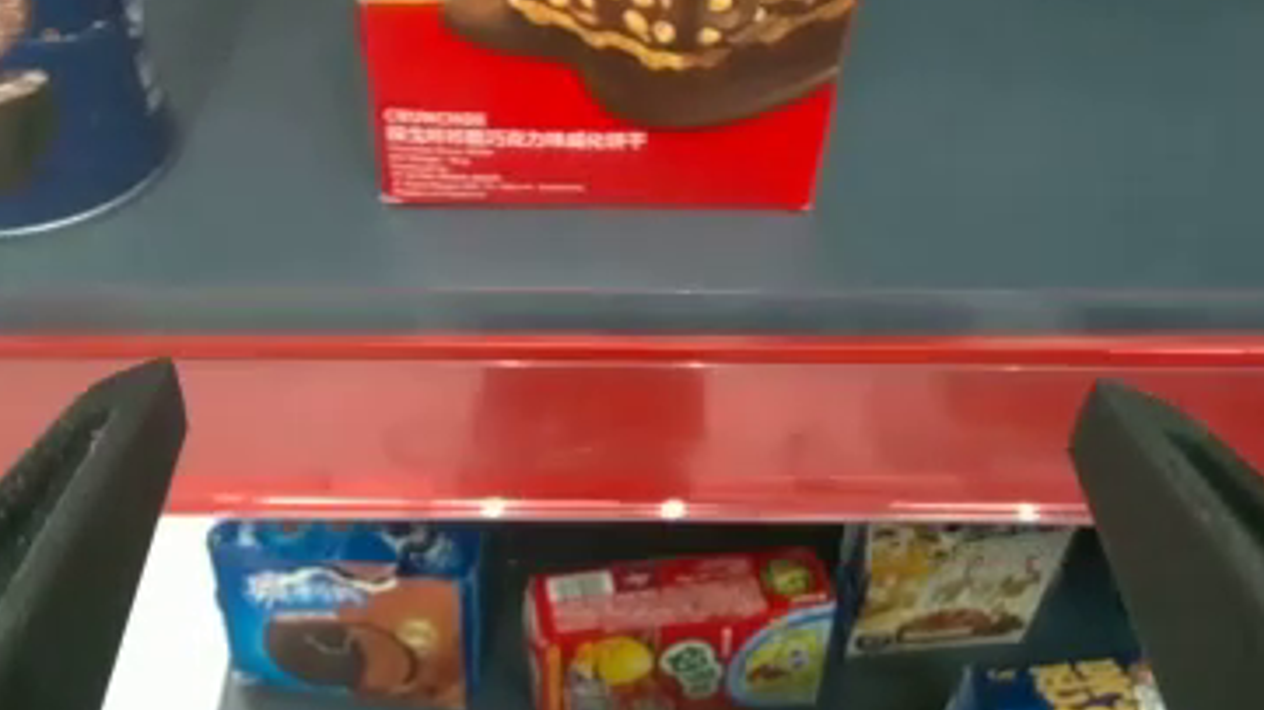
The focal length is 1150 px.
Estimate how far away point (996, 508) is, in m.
0.25
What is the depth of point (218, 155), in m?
0.28
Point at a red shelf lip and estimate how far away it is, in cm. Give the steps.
Pixel: (817, 431)
Edges: (649, 337), (649, 515)
Apparent size = 515 - 337 = 178 px
Real size ≈ 4.0 cm
Distance from the camera = focal length * real size / apparent size = 1150 * 4.0 / 178 = 25.8 cm
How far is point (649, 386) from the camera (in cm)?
24.3
